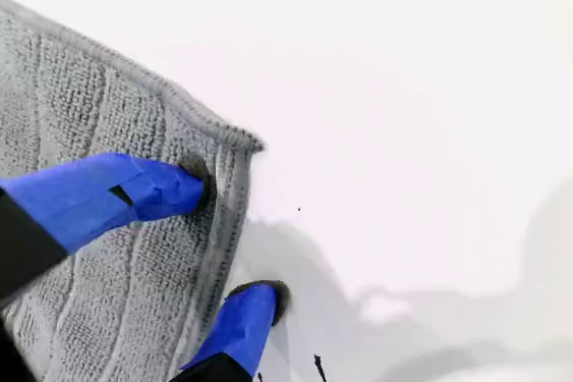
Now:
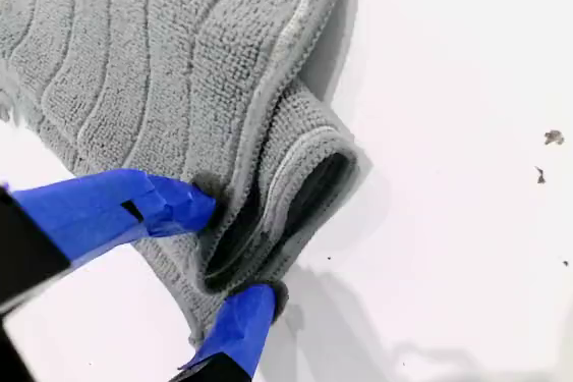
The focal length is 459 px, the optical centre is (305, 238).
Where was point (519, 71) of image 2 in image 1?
out of view
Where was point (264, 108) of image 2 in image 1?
out of view
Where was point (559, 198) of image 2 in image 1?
out of view
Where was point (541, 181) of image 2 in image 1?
out of view
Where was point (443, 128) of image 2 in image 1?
out of view
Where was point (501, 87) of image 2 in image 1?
out of view
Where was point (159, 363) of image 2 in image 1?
out of view
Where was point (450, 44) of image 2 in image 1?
out of view
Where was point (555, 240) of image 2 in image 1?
out of view
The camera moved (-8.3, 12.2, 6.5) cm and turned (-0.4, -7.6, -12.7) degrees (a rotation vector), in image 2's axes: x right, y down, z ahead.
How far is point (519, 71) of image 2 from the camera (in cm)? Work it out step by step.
In image 1: out of view, so can't triangulate
Depth by eye ~ 9.4 cm
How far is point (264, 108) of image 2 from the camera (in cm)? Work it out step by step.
In image 1: out of view, so can't triangulate
Depth by eye ~ 11.8 cm
